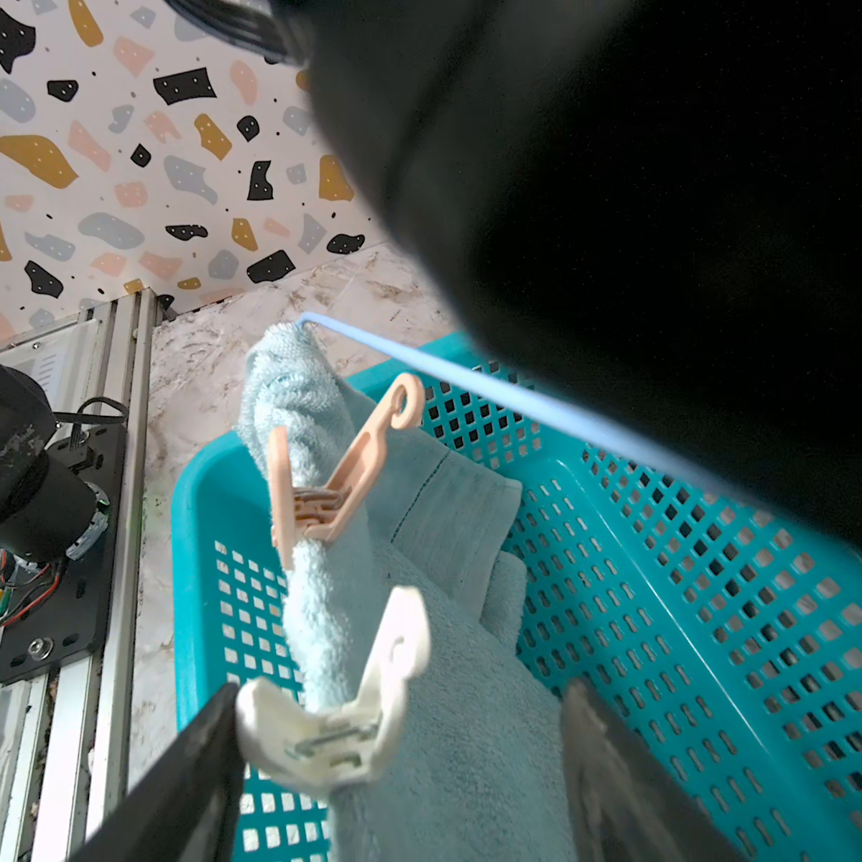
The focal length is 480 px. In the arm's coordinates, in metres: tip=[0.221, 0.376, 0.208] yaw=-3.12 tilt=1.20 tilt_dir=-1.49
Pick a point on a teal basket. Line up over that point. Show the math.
Teal basket: pixel (847, 725)
Going straight down, the gripper lands at: (407, 703)
Error right in the picture ≈ 0.154 m
Error up in the picture ≈ 0.021 m (as if seen from straight overhead; perspective puts the point's pixel below the landing spot)
Picture right, in the arm's axes = (cos(yaw), sin(yaw)) = (cos(-3.12), sin(-3.12)) = (-1.000, -0.022)
Picture up, in the arm's axes = (-sin(yaw), cos(yaw)) = (0.022, -1.000)
Move = error right · picture right + error up · picture up = 0.154 · (-1.000, -0.022) + 0.021 · (0.022, -1.000) = (-0.154, -0.024) m
New position = tip + move = (0.221, 0.376) + (-0.154, -0.024) = (0.067, 0.352) m
Distance to move = √((-0.154)² + (-0.024)²) = 0.156 m
Lined up already (within 0.02 m)? 0.156 ≥ 0.02, so no
